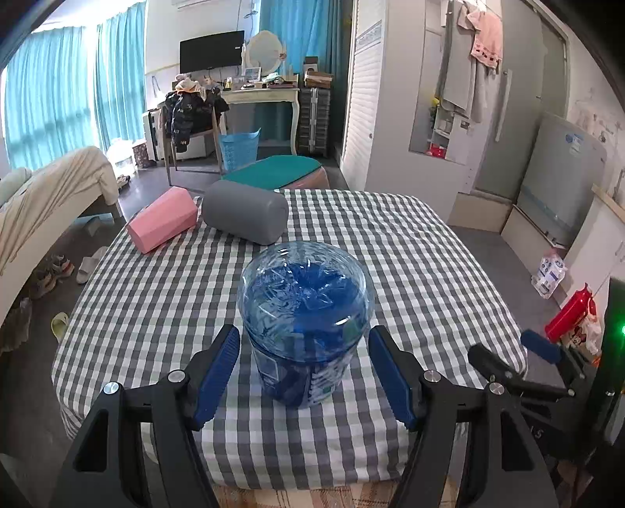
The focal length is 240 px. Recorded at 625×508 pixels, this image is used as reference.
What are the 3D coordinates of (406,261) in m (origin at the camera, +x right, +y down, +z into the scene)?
(0.138, -0.009, 0.306)

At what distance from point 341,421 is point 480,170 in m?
1.65

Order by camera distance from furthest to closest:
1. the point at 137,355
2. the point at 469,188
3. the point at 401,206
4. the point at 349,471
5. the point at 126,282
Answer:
1. the point at 469,188
2. the point at 401,206
3. the point at 126,282
4. the point at 137,355
5. the point at 349,471

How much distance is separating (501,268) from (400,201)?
4.192 feet

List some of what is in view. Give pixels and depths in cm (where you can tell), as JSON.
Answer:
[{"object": "white bag", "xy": [549, 272]}, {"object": "grey cylinder", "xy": [244, 213], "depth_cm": 28.3}, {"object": "pink block", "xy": [162, 225], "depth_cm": 28.4}, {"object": "checked tablecloth", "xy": [391, 254], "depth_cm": 31.5}, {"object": "cup", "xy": [305, 321], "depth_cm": 10.2}, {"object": "bed", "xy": [47, 195]}]

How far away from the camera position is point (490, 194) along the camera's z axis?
4.103ft

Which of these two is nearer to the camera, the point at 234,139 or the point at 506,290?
the point at 506,290

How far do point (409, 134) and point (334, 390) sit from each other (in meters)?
1.24

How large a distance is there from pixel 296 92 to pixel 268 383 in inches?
90.56

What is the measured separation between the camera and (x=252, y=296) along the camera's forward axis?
109 mm

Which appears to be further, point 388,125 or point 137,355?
point 388,125

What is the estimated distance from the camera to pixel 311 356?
0.11 metres

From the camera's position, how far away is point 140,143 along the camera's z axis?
79.07 inches

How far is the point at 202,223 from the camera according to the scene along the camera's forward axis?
1.143 feet

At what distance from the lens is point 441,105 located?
862 mm

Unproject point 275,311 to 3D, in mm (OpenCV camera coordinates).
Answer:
(-12, 19, 103)

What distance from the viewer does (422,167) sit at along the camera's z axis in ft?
3.67

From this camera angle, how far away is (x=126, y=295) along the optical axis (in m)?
0.23
